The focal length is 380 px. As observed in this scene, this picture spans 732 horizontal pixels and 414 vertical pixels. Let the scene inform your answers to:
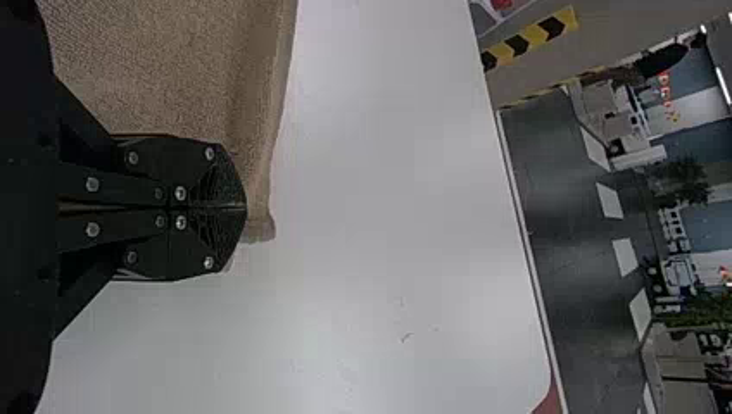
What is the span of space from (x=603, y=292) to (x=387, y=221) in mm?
5065

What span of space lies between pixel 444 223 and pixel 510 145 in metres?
3.063

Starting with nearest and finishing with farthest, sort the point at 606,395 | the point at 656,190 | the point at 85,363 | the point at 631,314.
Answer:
the point at 85,363
the point at 606,395
the point at 631,314
the point at 656,190

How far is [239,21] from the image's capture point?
9.78 inches

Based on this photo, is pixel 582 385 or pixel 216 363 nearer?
pixel 216 363

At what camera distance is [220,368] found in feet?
0.653

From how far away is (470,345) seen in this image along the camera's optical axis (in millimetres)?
391

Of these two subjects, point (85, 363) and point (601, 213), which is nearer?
point (85, 363)

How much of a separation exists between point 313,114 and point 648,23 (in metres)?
2.547

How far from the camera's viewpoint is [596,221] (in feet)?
16.821

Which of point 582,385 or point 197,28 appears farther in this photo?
point 582,385

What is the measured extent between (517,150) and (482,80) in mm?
2943

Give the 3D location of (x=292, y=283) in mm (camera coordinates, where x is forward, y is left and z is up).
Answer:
(247, 52, -52)

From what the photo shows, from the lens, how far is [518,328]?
487mm

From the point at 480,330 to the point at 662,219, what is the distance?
14.058m

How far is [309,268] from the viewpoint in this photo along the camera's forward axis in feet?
0.854

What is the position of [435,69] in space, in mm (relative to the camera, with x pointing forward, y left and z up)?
(492, -85, 179)

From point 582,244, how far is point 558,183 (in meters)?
0.789

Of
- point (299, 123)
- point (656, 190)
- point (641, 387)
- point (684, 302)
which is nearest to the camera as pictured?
point (299, 123)

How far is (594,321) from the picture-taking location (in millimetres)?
3829

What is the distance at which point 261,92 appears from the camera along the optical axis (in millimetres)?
238

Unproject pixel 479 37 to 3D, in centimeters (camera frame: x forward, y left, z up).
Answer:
(221.3, -63.7, 100.0)

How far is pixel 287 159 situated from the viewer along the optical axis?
0.268 meters
